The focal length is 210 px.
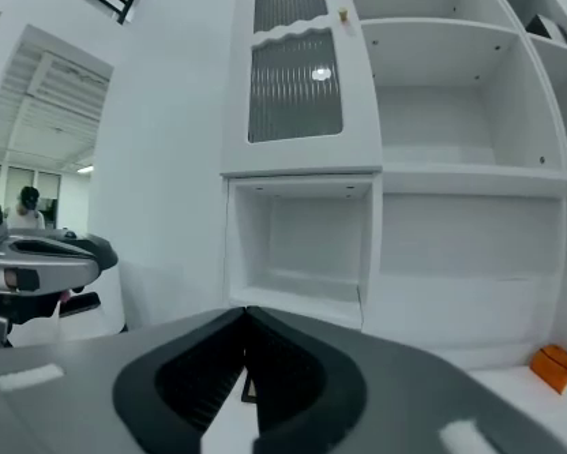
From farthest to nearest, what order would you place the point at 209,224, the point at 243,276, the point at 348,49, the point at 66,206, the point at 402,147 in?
the point at 66,206
the point at 209,224
the point at 402,147
the point at 243,276
the point at 348,49

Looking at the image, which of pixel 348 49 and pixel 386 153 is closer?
pixel 348 49

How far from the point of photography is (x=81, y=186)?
158.50 inches

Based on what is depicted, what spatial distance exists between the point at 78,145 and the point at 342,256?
5.034 m

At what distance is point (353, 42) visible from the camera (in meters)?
0.315

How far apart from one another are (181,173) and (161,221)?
24.3 cm

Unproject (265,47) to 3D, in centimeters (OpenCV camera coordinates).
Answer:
(-2.8, -41.3, 37.4)

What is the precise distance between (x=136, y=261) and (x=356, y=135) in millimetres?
1093

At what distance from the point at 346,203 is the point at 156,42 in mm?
1537

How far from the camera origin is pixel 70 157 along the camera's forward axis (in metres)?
3.197

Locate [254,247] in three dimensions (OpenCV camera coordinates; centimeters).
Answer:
(-7.6, 5.4, 53.3)

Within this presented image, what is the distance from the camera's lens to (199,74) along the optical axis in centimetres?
75.4

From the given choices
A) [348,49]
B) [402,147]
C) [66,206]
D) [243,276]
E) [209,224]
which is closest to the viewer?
[348,49]

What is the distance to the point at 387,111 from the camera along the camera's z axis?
55.3cm

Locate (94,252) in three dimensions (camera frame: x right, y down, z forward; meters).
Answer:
(-0.732, 0.118, 0.606)

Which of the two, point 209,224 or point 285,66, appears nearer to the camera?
point 285,66

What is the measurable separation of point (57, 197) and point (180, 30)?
620.4cm

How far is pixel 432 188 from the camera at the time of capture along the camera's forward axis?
1.520ft

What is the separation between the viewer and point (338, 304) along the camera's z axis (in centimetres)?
43.1

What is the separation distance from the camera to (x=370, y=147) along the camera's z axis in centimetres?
32.4

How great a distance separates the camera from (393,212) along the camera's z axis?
1.883ft

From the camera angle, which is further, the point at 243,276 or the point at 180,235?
the point at 180,235

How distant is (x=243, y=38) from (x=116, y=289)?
105.6cm
